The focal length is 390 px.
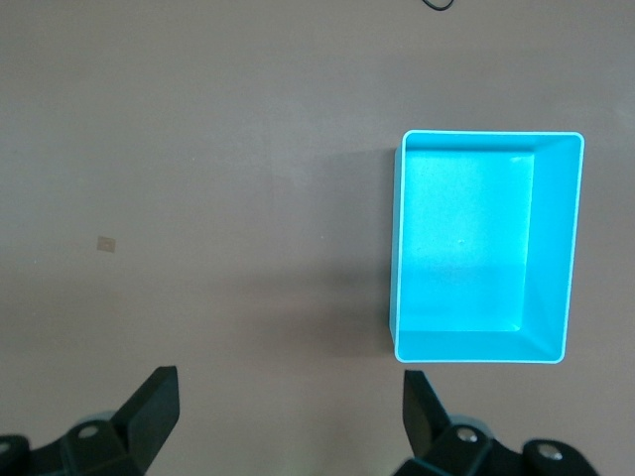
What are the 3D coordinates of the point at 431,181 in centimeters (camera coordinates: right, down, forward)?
(17.6, -9.1, 60.8)

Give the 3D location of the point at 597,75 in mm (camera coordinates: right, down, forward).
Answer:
(429, -253, 587)

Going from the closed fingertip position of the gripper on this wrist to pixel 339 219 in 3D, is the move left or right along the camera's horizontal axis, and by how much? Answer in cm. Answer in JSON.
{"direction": "right", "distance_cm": 4.2}

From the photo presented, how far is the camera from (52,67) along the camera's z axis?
23.19 inches

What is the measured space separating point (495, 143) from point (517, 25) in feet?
0.63

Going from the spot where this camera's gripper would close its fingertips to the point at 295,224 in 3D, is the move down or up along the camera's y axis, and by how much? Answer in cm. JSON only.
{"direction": "up", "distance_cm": 8.4}

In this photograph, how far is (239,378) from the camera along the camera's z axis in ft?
2.11

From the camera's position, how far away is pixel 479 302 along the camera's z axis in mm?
631

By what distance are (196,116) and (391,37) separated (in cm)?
32.4

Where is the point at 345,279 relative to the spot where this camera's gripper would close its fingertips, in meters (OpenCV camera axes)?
(0.053, 0.005, 0.461)

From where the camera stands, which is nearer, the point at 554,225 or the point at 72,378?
the point at 554,225

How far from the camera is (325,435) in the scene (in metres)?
0.66

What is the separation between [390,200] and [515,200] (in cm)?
20.1

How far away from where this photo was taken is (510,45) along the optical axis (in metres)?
0.58

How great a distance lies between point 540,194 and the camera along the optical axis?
1.930 ft

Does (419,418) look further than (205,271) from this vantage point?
No

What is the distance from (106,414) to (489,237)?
0.71 m

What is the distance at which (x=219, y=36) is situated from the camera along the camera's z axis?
0.58m

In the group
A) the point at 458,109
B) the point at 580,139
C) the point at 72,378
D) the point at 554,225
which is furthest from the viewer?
the point at 72,378

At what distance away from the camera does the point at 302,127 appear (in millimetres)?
598

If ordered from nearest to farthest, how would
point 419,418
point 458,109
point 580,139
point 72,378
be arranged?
point 419,418, point 580,139, point 458,109, point 72,378

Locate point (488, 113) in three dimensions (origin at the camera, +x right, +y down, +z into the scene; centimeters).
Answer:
(26.3, -19.7, 59.5)

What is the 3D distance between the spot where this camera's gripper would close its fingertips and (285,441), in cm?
57.3

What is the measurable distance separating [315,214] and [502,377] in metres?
0.42

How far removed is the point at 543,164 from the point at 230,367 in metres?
0.59

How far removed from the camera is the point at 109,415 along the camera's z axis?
65.1 centimetres

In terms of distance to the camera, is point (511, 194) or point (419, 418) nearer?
point (419, 418)
